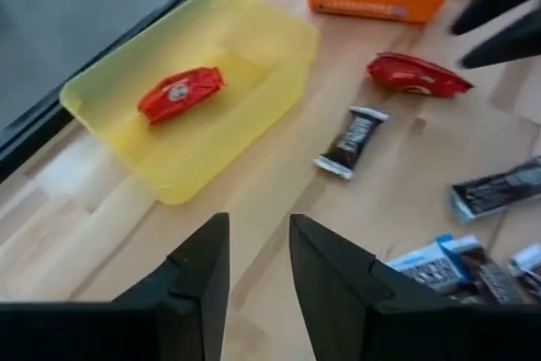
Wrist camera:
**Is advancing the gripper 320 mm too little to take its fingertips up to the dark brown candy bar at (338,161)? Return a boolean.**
false

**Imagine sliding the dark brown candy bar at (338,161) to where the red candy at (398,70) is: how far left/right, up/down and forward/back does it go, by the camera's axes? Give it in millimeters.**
62 mm right; 81 mm up; 27 mm forward

